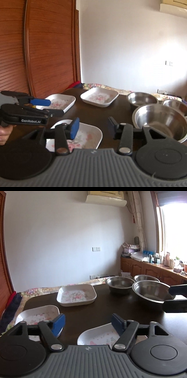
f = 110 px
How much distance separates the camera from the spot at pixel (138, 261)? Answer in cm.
173.6 cm

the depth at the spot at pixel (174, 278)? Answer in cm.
110.8 cm

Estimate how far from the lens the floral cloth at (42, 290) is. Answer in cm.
123.7 cm

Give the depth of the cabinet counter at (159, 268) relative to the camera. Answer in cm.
132.9 cm

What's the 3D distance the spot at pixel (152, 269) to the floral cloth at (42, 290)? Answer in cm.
160.2 cm

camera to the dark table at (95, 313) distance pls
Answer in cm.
31.2 cm

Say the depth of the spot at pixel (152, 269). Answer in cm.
146.7 cm

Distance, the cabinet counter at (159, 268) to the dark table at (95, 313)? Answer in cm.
143.1 cm

